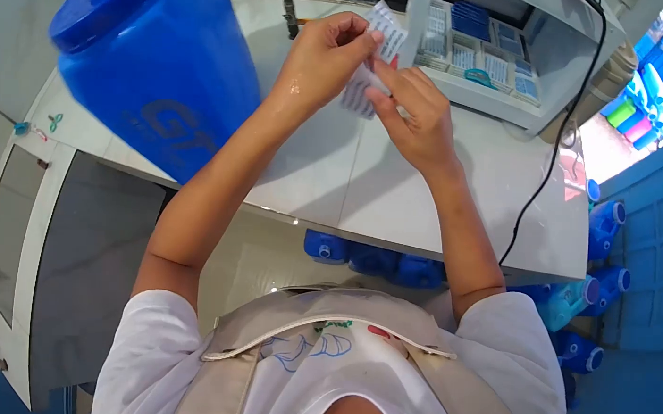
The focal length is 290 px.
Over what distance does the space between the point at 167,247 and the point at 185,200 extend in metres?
0.054

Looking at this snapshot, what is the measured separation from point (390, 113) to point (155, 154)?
0.950ft

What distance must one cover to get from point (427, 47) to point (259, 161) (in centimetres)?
47.6

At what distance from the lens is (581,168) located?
0.543 m

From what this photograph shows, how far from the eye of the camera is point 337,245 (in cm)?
99.8

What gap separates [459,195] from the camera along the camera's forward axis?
0.297 metres

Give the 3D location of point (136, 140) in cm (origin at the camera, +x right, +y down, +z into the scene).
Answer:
(-23.6, -7.6, 28.6)

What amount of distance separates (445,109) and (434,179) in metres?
0.077

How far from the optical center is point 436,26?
53.0cm

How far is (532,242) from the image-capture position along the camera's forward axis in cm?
48.9

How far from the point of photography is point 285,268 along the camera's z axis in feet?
6.564

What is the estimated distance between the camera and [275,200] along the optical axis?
53.2 centimetres

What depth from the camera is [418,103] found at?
236 mm

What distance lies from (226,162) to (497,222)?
1.648 ft

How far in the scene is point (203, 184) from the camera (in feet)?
0.803

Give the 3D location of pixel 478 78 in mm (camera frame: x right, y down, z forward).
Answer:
(300, -250, 488)

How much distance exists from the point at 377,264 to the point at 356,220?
548mm

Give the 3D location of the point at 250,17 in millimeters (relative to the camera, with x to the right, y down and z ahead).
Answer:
(-216, -504, 637)
